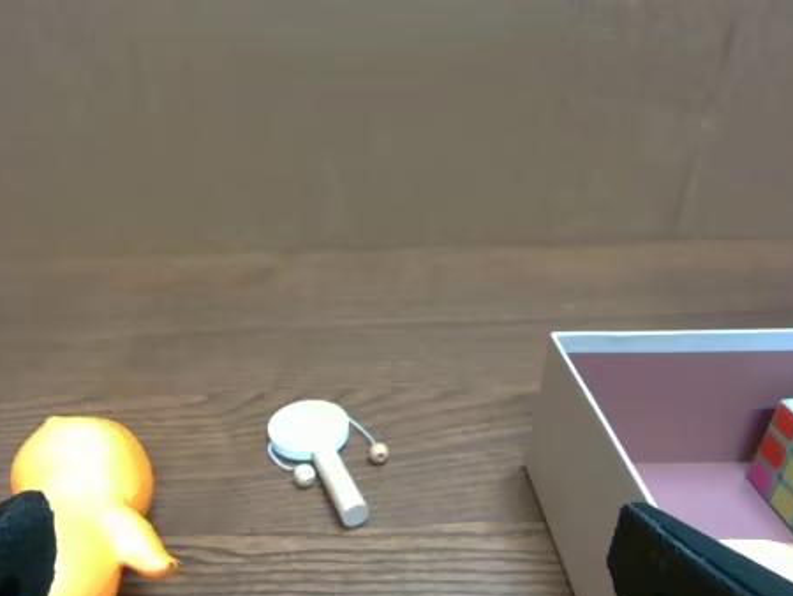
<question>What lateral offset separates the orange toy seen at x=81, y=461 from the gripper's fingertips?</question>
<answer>4.7 inches left</answer>
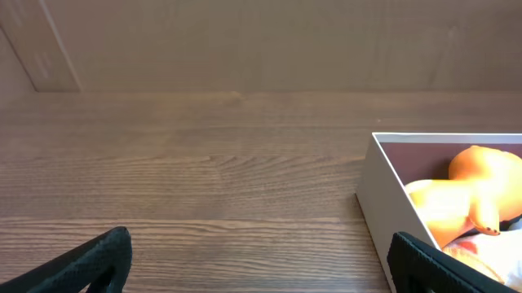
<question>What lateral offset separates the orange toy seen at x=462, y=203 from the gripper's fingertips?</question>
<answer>6.7 inches right</answer>
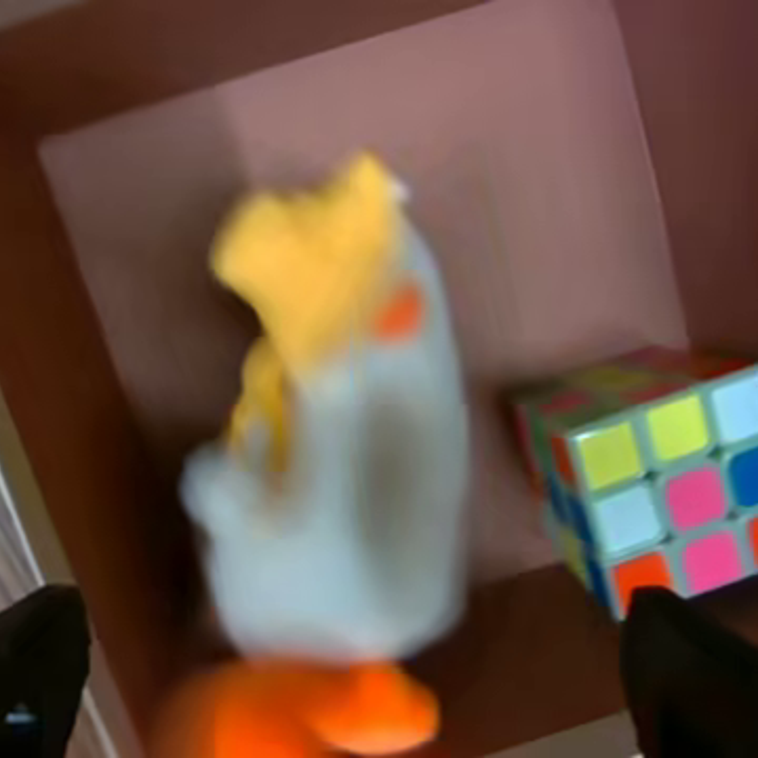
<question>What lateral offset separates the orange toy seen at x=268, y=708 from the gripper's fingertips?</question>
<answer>0.8 inches left</answer>
